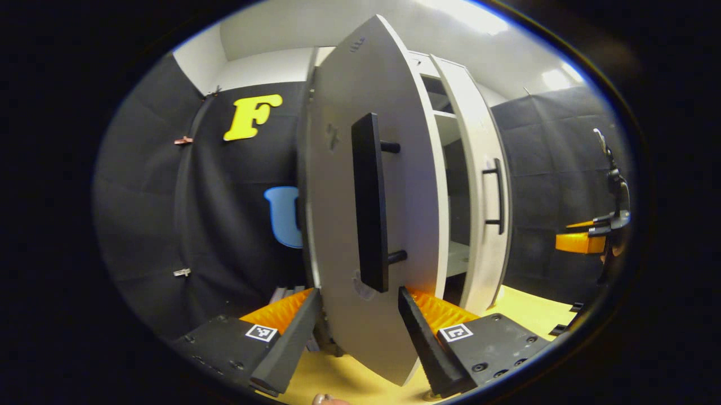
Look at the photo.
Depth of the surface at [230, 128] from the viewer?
Roughly 666 mm

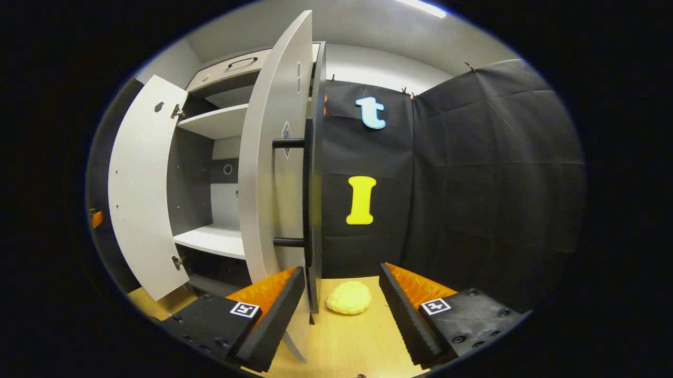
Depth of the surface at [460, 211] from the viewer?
Roughly 696 mm

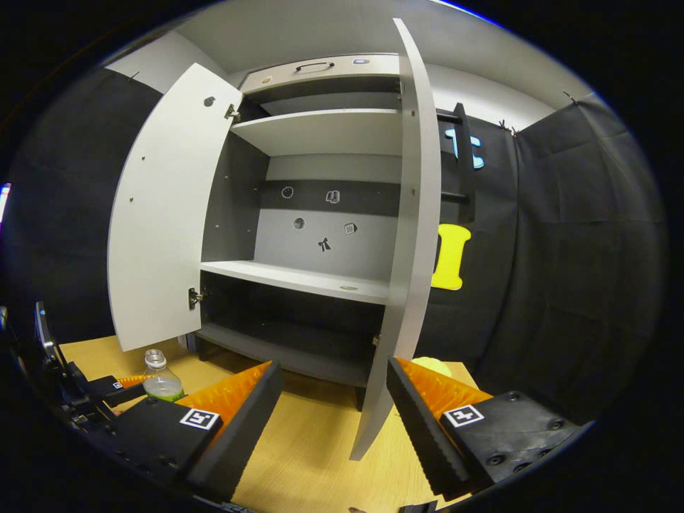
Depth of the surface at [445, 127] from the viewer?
Roughly 943 mm

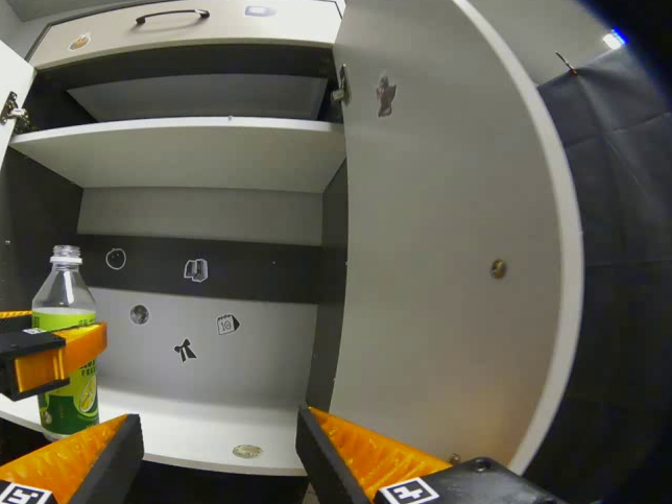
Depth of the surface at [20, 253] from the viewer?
Roughly 328 mm

